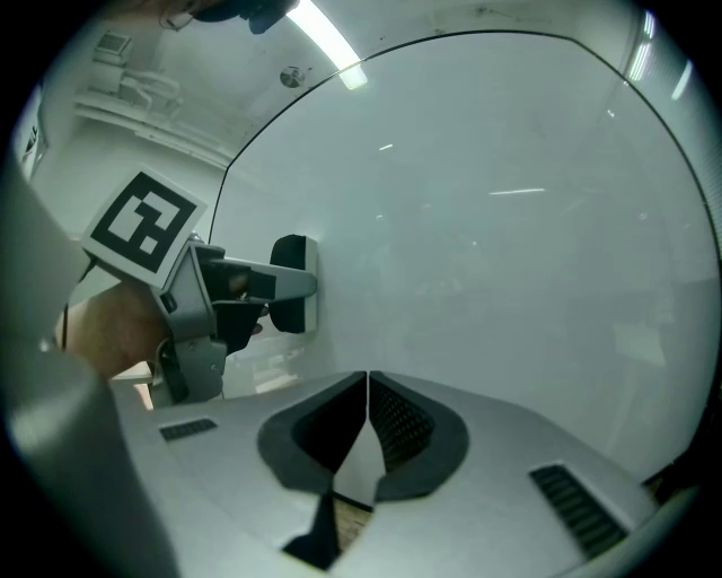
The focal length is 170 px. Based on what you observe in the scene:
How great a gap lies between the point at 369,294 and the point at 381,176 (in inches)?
4.86

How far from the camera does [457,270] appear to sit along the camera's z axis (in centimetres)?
12.2

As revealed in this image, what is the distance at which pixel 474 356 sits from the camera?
0.363 ft

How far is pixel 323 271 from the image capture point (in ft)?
0.605

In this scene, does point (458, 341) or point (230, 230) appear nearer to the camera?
point (458, 341)

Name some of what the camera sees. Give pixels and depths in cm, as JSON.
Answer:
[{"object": "whiteboard", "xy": [509, 225], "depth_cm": 10.4}, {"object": "eraser", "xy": [290, 251], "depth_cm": 18.1}]

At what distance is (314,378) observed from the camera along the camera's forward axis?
0.182 m

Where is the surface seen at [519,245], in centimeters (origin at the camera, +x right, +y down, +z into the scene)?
(11.8, -3.2, 10.0)

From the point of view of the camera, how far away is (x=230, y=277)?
0.362 ft

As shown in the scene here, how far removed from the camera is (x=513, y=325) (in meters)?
0.099

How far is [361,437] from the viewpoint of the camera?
0.145m

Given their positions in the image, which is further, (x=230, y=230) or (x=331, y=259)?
(x=230, y=230)

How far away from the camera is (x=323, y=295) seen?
0.597 feet

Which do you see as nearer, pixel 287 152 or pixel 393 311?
pixel 393 311

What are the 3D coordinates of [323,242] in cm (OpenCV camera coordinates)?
(-4.6, -5.2, 18.9)

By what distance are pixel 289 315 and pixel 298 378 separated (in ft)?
0.289

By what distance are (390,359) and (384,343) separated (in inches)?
0.59

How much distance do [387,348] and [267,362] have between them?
19.7 cm
